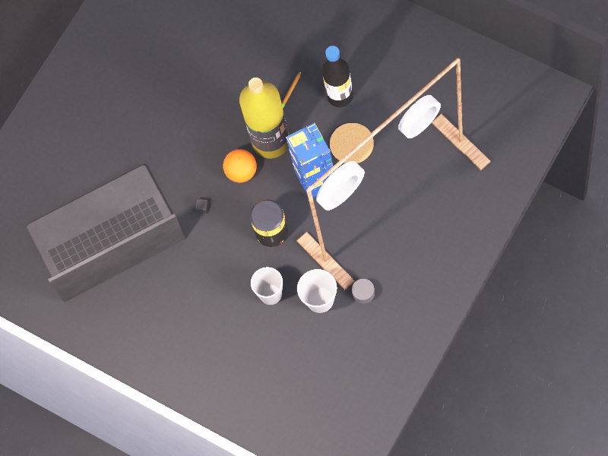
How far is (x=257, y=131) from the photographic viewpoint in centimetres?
423.5

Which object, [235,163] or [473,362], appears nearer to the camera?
[235,163]

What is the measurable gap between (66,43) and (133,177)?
0.39 meters

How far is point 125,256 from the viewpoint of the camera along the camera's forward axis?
4213mm

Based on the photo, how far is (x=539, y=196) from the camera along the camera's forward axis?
16.545 ft

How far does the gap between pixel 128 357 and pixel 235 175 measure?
1.541ft

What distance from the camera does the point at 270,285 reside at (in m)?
4.27

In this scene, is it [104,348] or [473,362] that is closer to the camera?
[104,348]

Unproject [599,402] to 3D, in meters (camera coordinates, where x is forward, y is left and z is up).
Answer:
(4.840, -0.741, -0.437)

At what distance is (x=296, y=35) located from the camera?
14.681 feet

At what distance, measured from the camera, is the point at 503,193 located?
4.29 m

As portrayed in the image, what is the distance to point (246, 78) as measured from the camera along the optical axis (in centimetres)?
444.8

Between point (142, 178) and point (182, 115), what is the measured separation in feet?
0.59

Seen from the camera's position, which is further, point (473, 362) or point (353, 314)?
point (473, 362)

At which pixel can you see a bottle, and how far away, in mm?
(337, 79), 4266 mm

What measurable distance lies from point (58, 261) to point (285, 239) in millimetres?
510

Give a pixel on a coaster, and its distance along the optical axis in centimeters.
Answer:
(349, 140), 436.8 centimeters

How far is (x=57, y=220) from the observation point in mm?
4356

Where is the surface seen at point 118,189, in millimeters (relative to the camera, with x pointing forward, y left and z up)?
(4369, 421, 87)
